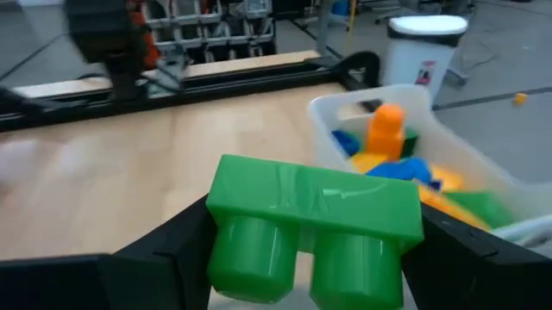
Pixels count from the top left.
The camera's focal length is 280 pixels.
Weighing point 509,57 against the block at 315,232 for camera distance, the nearer is the block at 315,232.
Weighing point 506,199 against point 469,246 for camera distance, the nearer is point 469,246.
Weighing point 79,214 against point 197,246 for camera distance, the nearer is point 197,246.
Weighing point 494,76 against point 245,192 for camera distance, the nearer is point 245,192.
The actual distance between point 469,246 and the block at 315,232 is close to 37 mm.
The 3D distance between point 506,199 and point 197,246 comes to 260 mm.
The distance separating point 509,57 and point 494,76 is roughly 609 mm.
